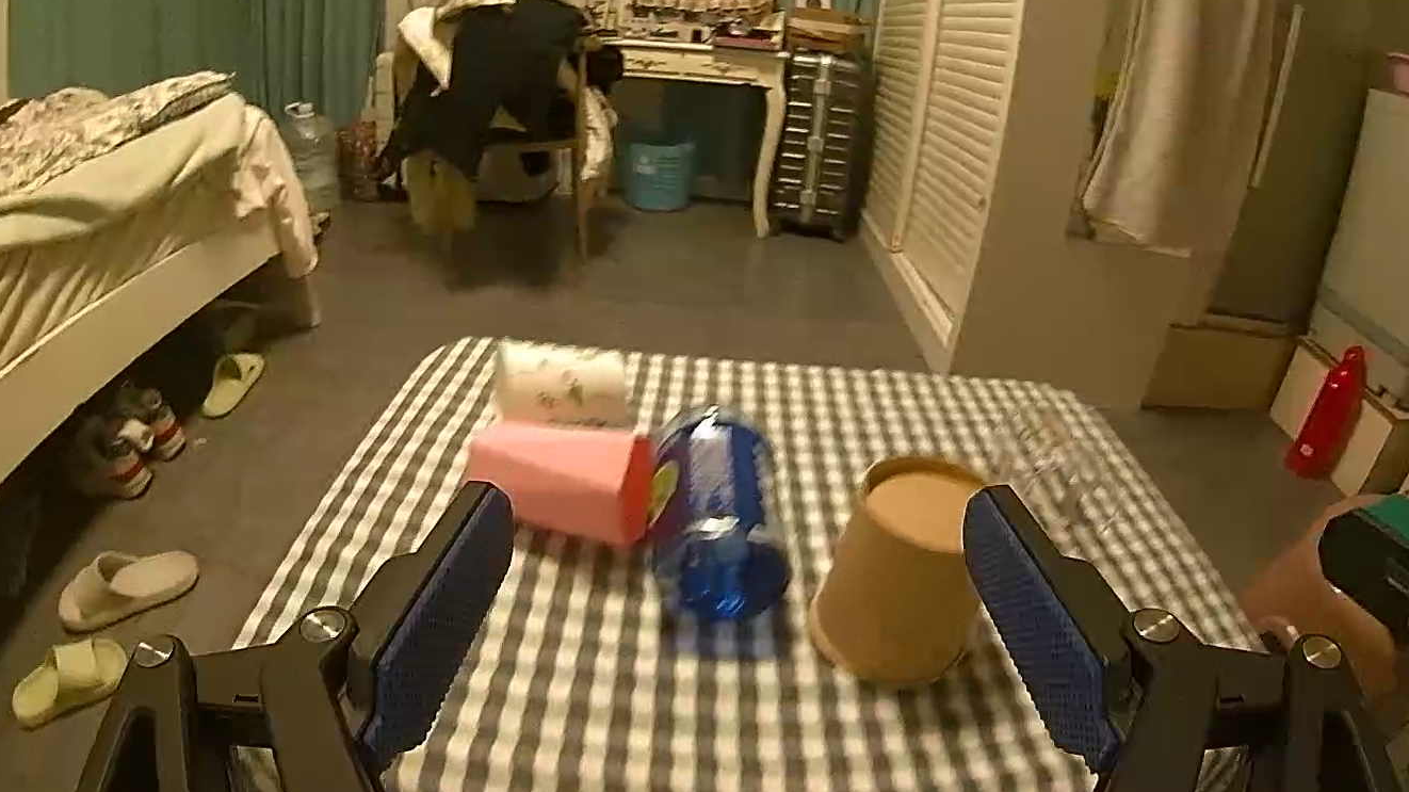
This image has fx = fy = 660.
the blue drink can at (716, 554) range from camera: 286 mm
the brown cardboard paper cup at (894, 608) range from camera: 263 mm
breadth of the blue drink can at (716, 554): 58 mm
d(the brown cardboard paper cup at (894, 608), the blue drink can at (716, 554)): 84 mm
